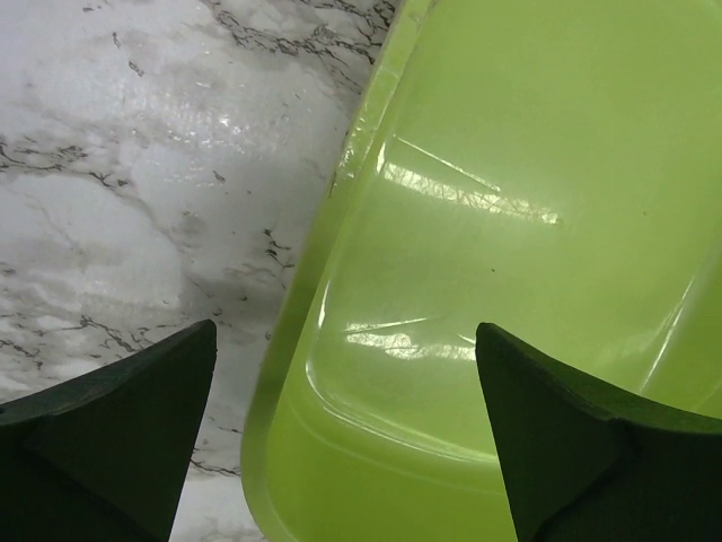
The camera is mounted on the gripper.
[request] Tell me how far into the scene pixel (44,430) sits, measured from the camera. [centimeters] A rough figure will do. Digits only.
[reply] 7
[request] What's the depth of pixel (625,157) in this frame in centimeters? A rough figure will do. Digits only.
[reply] 25
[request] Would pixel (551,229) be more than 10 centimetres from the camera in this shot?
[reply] Yes.
